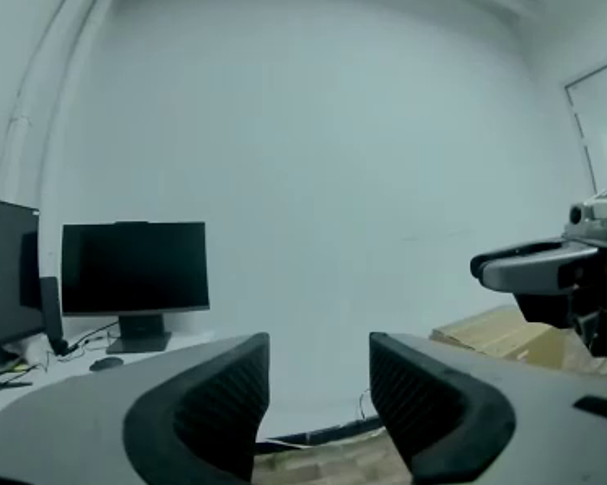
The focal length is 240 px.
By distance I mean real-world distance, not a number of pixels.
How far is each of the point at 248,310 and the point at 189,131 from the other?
882mm

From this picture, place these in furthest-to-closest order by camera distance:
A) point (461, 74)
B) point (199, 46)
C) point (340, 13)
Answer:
point (461, 74)
point (340, 13)
point (199, 46)

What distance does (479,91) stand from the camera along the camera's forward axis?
1.497 meters

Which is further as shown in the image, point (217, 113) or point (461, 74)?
point (461, 74)

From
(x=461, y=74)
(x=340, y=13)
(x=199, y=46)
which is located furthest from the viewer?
(x=461, y=74)

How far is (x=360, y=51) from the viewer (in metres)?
1.277

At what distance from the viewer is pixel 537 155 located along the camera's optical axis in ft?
5.342

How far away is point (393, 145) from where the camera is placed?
1284mm

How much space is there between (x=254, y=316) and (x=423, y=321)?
3.044 ft

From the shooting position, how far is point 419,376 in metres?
0.078

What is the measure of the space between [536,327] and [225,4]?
2722 millimetres

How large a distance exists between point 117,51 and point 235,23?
2.300ft

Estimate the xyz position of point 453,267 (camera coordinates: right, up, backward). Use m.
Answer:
(0.901, -0.167, -1.342)

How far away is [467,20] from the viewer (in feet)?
5.188

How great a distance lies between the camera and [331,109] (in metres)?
1.213

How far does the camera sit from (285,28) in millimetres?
1179

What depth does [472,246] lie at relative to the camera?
54.50 inches

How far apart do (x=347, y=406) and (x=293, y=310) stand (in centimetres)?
61.4

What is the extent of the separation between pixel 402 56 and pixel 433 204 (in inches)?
42.41

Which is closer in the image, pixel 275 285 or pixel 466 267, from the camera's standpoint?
pixel 275 285

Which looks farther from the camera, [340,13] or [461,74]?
[461,74]

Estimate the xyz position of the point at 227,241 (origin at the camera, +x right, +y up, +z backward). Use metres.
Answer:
(-0.340, 0.001, -1.076)

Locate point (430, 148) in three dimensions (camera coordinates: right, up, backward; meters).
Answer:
(0.787, 0.575, -1.342)
